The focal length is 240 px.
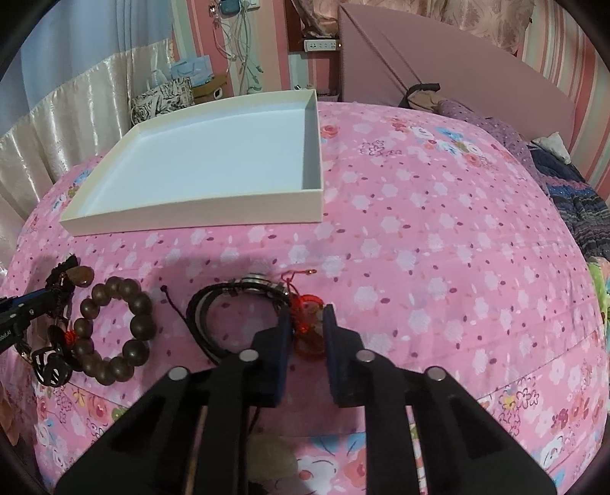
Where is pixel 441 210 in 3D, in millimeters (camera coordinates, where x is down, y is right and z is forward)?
(-35, 118, 178)

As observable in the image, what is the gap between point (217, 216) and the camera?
0.18m

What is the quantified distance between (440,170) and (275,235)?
181 mm

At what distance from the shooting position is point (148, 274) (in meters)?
0.16

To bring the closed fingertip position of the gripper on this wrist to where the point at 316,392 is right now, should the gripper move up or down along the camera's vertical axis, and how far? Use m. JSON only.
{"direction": "down", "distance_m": 0.043}

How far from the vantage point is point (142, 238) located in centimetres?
18.8

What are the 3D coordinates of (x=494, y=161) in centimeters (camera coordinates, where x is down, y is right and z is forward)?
(-12.6, 26.9, 23.6)

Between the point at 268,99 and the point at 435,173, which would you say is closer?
the point at 435,173

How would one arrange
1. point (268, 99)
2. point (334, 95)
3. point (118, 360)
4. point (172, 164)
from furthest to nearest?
point (334, 95) → point (268, 99) → point (172, 164) → point (118, 360)

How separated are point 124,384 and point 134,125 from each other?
852 mm

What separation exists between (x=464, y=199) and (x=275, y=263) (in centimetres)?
18.4

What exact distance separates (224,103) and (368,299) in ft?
1.13

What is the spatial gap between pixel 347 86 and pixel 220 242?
0.99m

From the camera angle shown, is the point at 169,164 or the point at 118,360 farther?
the point at 169,164

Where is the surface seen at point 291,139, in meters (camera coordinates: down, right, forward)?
(-0.134, -0.016, 0.260)

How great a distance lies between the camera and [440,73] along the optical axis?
730 mm

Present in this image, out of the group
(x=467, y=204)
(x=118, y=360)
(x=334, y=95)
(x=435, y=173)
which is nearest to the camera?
(x=118, y=360)

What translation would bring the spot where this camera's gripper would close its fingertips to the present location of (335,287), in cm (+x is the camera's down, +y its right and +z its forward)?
(-1.2, 1.9, 2.3)

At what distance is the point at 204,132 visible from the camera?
29.5 cm

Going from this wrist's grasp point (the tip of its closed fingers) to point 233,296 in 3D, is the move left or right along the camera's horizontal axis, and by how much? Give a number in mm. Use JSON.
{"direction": "left", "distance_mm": 50}

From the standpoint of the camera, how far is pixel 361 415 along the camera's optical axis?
0.341 ft

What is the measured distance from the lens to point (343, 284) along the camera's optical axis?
15.2cm

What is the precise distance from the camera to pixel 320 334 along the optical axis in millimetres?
115

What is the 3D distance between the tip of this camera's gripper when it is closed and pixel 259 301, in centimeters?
3.7

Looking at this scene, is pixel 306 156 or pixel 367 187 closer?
pixel 367 187

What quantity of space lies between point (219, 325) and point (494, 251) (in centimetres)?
22.3

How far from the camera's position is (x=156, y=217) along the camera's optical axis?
0.578ft
